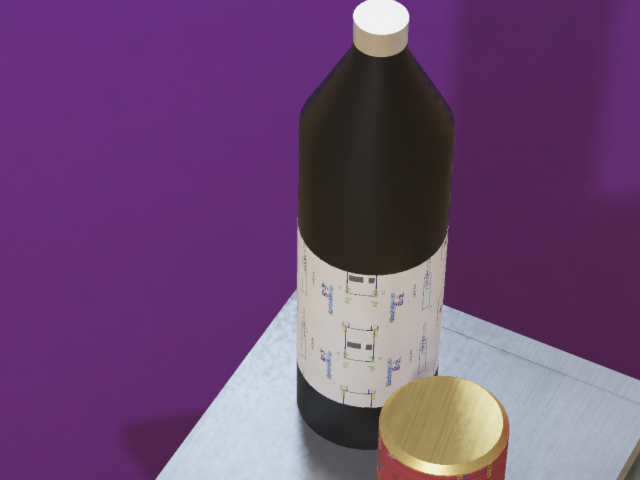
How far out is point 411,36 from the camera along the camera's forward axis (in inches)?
78.46

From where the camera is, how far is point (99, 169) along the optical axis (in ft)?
6.609

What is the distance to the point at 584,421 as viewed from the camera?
1.545m

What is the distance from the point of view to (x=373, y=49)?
1334 mm

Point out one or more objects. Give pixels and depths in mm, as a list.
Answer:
- bottle (370, 229): 1389 mm

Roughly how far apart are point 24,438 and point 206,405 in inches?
6.57

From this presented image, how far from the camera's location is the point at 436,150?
1.371 m

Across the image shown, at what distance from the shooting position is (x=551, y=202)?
217.0cm

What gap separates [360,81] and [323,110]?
0.032 metres

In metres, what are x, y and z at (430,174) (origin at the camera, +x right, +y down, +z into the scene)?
(0.061, -0.036, 1.375)

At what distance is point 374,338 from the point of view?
1454mm

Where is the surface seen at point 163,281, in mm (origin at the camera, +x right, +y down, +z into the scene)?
(-134, 36, 2124)

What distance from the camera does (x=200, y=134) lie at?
6.607ft

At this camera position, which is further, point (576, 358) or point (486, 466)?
point (576, 358)

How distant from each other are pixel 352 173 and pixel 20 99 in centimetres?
63.6

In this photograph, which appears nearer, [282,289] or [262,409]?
[262,409]

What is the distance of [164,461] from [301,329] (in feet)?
2.717

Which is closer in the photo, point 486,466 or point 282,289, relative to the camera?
point 486,466
